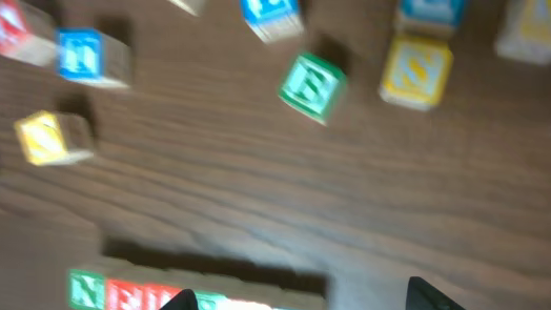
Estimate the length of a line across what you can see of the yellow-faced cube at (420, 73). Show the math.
True span ≈ 3.3 cm
Edge pixels: (386, 65), (446, 80)
Span in the image = √((446 - 386)² + (80 - 65)²) = 62 px
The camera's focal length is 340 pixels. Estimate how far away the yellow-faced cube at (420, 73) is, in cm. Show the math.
Distance from the camera = focal length × true span / span in the image = 340 × 3.3 / 62 = 18.1 cm
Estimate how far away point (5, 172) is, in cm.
28.0
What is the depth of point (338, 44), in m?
0.22
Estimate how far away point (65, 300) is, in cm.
28.2
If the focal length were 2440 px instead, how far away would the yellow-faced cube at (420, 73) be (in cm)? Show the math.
Distance from the camera = focal length × true span / span in the image = 2440 × 3.3 / 62 = 129.9 cm
